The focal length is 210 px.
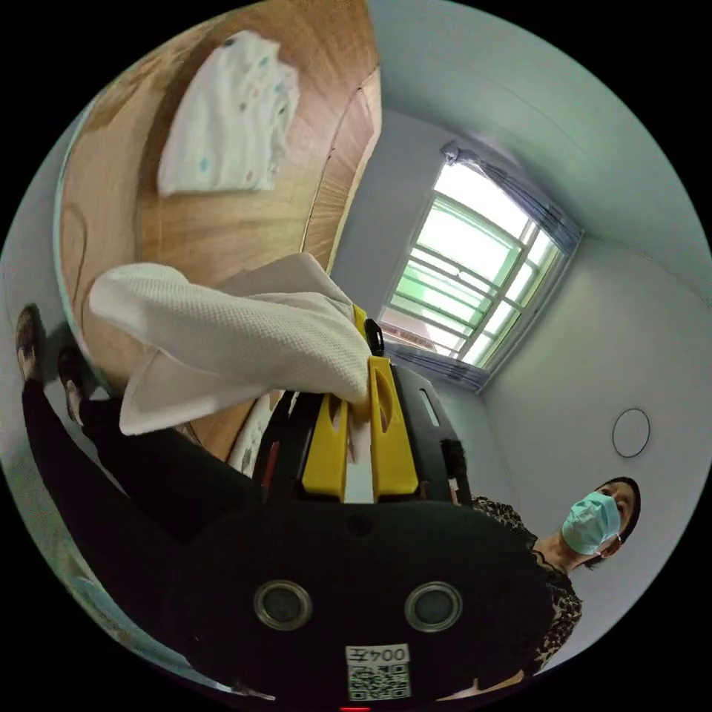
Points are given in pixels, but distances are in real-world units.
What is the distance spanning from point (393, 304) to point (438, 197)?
5.389 feet

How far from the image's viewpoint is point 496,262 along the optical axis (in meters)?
2.492

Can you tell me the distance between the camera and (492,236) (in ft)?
7.428

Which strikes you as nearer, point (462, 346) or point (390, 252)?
point (390, 252)

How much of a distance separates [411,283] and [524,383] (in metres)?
2.407

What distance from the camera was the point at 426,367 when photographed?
354.4cm

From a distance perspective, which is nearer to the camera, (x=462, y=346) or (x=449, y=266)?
(x=449, y=266)

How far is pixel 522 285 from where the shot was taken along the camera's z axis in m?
2.620

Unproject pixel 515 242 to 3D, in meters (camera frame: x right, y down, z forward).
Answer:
(2.300, -1.742, 2.205)

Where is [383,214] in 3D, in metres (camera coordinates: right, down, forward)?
(0.313, -1.783, 2.151)

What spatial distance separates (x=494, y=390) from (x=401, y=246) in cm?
299.7

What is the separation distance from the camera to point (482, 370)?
11.408 ft

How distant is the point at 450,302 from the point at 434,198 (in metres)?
1.558

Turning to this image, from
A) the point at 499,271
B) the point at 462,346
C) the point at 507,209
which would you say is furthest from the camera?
the point at 462,346

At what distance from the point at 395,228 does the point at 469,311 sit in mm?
1758

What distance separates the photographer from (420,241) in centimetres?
243.8

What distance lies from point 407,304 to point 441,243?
1.027 meters

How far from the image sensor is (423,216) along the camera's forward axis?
7.002 feet

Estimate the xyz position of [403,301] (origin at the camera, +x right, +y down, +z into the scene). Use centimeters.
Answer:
(69.0, -91.5, 302.2)

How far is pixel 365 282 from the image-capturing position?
2.715 meters

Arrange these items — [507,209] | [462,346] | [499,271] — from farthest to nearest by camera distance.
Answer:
[462,346] > [499,271] > [507,209]

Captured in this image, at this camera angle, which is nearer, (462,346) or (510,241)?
(510,241)

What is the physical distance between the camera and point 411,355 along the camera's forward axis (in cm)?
341.7
